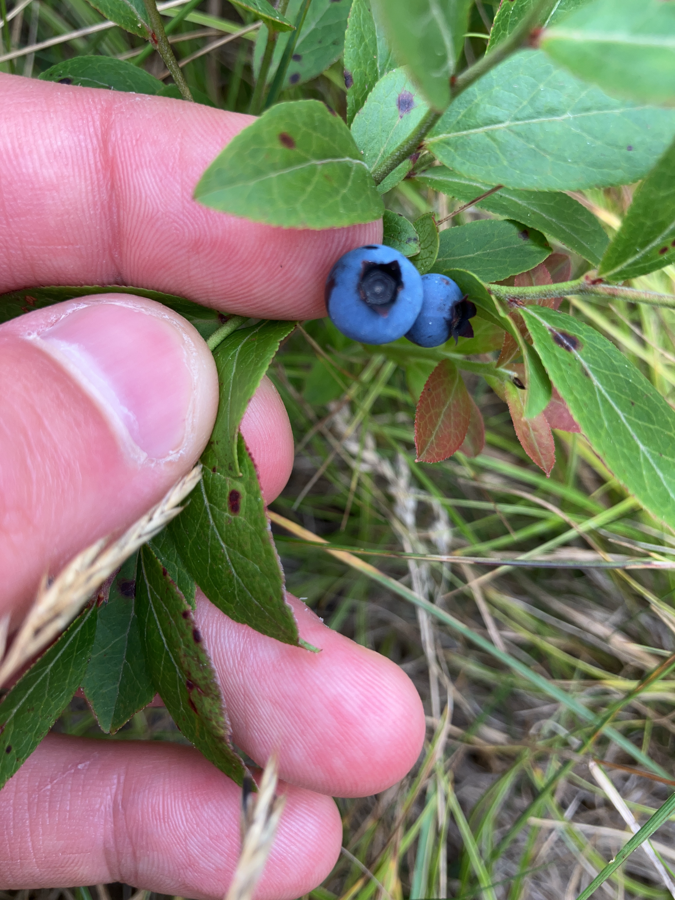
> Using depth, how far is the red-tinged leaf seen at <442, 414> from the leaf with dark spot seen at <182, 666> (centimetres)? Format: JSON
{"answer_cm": 3.4}
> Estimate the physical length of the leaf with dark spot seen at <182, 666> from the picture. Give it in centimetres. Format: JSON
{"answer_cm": 2.3}
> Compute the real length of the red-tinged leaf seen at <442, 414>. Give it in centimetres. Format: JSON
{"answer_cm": 1.0}
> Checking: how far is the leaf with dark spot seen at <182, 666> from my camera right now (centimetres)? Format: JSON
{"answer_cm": 7.8}
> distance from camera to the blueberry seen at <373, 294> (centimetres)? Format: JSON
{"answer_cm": 6.8}
